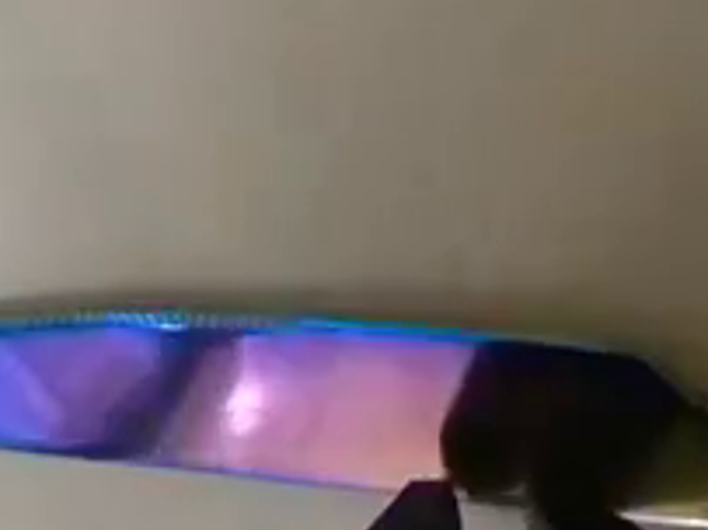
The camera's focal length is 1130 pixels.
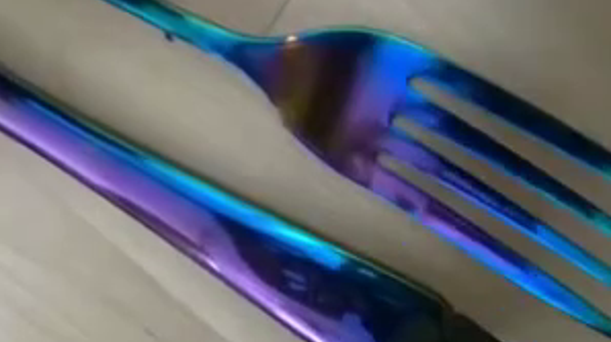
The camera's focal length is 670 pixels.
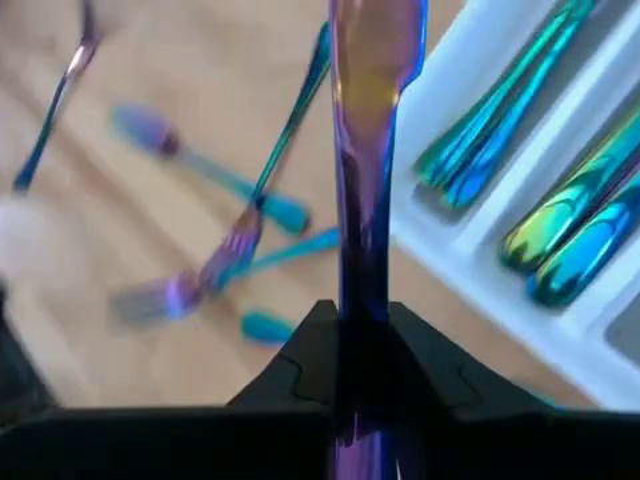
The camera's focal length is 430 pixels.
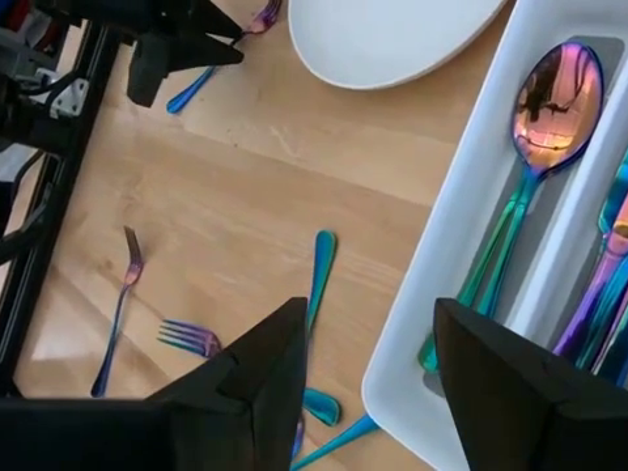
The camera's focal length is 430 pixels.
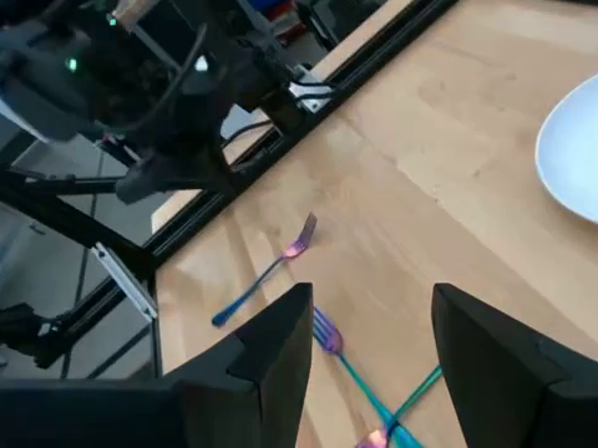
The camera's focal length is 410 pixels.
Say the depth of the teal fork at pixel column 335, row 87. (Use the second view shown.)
3.9 inches
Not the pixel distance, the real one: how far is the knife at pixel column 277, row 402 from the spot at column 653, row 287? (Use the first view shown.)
1.6 inches
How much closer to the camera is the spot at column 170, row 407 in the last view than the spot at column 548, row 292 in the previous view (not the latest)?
7.2 inches
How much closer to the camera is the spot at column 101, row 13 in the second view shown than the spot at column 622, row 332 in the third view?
3.3 inches
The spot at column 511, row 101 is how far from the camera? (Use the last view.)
17.8 inches
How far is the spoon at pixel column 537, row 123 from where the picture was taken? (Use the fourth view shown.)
9.0 inches
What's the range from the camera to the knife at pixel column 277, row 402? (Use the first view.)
4.6 inches
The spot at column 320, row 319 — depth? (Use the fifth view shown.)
17.5 inches
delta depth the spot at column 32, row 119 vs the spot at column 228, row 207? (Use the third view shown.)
5.1 inches
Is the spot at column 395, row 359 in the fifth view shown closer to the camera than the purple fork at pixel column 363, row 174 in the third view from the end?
No
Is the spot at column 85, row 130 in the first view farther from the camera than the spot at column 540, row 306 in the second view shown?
Yes
